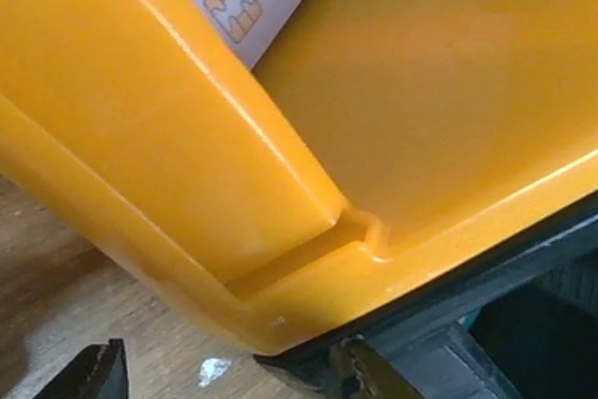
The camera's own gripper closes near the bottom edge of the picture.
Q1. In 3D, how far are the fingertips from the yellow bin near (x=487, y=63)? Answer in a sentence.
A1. From the fingertips, the distance to the yellow bin near (x=487, y=63) comes to 60 mm.

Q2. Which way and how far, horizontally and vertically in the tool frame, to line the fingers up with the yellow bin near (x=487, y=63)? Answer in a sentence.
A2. The sideways and vertical offset from the gripper's axis to the yellow bin near (x=487, y=63) is 37 mm to the right and 45 mm up.

